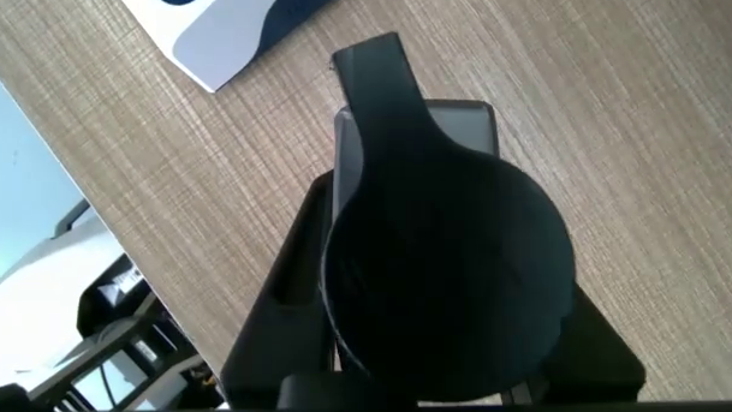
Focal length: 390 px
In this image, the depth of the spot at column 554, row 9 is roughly 172 mm.
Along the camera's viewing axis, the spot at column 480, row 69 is 176 mm out.
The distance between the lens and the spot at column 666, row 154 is 173 mm.
